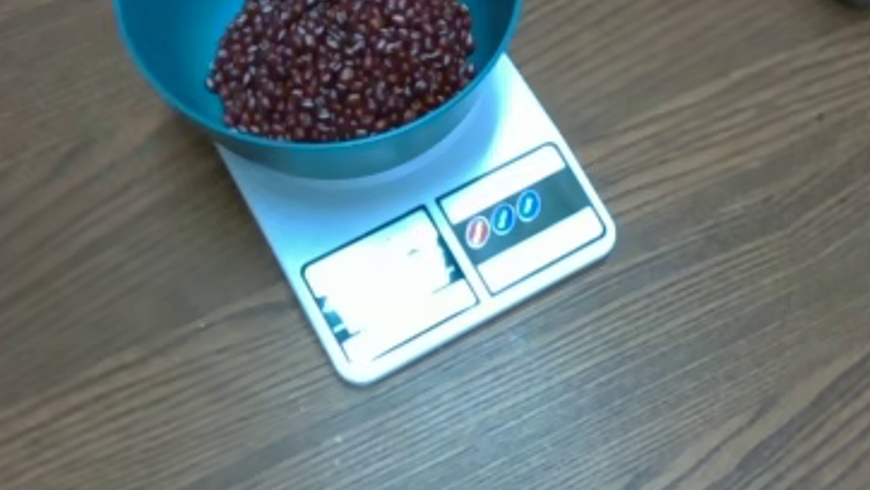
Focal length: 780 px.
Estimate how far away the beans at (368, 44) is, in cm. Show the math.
Physical size ≈ 12.1 cm
Opposite edges: (218, 52), (472, 40)
Apparent size = √((472 − 218)² + (52 − 40)²) = 254 px
Depth = focal length × physical size / apparent size = 780 × 12.1 / 254 = 37.2 cm
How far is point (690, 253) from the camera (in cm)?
40.0
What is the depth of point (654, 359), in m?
0.38
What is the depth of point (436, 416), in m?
0.37
